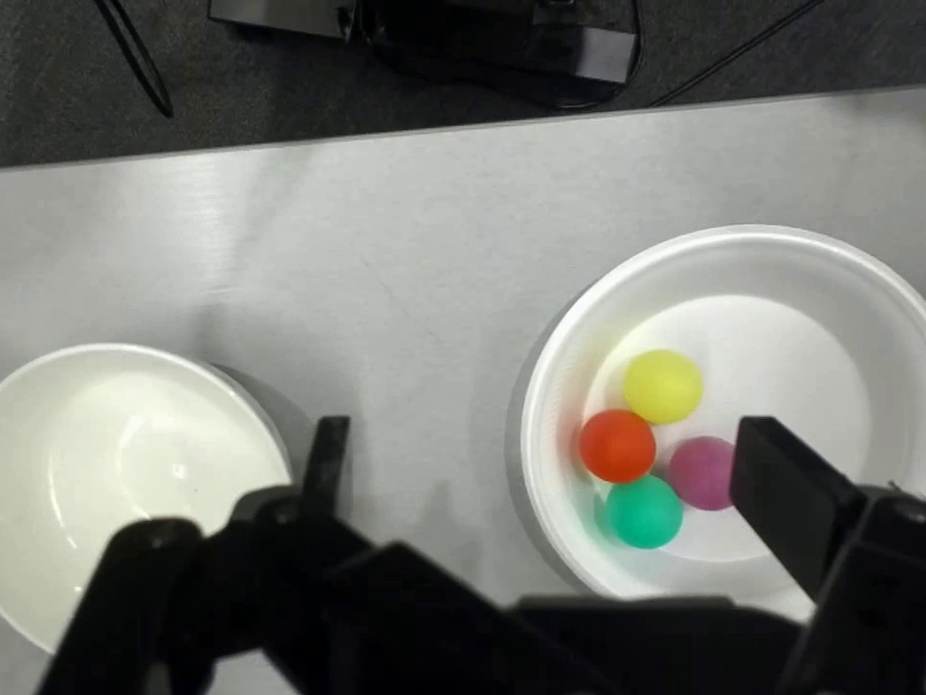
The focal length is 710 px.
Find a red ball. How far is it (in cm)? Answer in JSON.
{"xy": [618, 447], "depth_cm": 36.1}
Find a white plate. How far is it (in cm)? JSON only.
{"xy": [795, 363], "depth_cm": 38.4}
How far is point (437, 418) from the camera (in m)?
0.410
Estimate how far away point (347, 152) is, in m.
0.389
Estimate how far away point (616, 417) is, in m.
0.369
